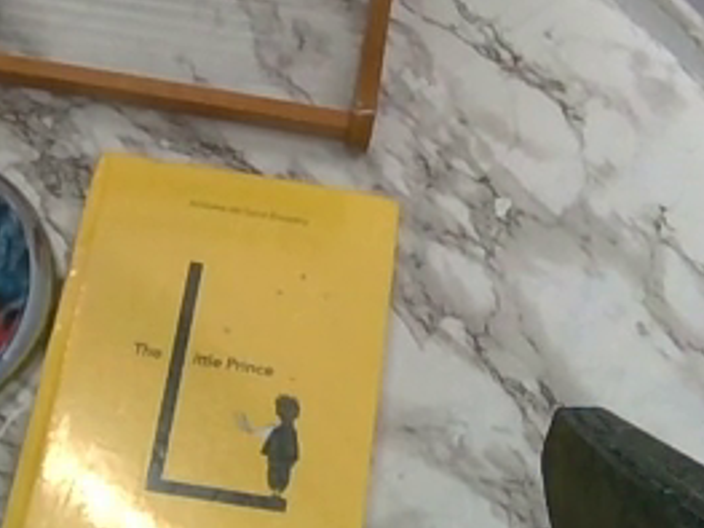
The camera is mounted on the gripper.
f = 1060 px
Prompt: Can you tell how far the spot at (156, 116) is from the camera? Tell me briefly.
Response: 0.535 metres.

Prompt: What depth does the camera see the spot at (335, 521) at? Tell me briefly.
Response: Approximately 0.444 metres.

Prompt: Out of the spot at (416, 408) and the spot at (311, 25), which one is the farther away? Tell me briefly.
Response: That's the spot at (311, 25).

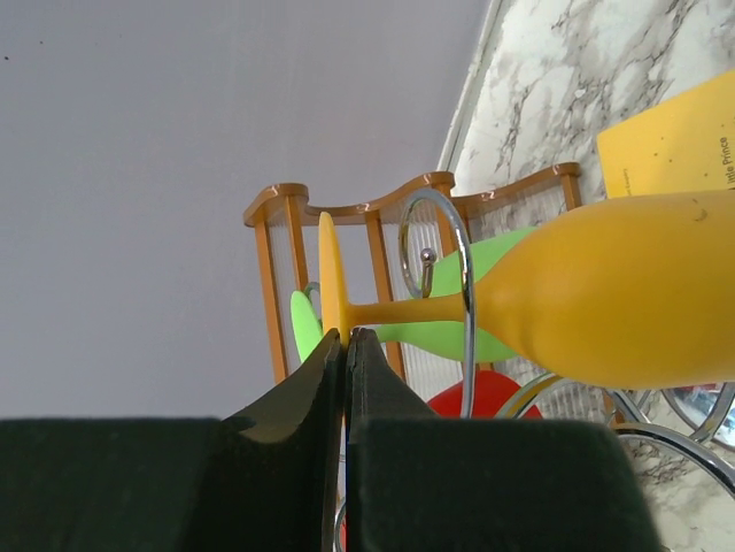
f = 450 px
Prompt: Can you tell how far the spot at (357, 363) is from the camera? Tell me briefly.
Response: 0.108 metres.

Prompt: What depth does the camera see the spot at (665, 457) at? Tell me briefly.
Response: Approximately 0.415 metres.

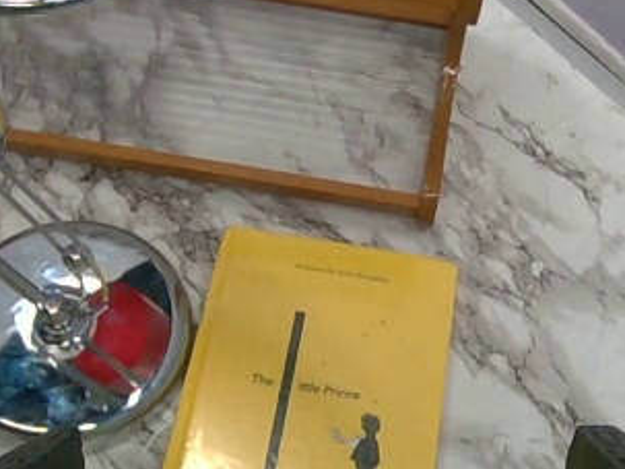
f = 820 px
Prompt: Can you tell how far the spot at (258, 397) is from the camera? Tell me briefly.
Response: 0.460 metres.

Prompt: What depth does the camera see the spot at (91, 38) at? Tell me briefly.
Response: Approximately 0.619 metres.

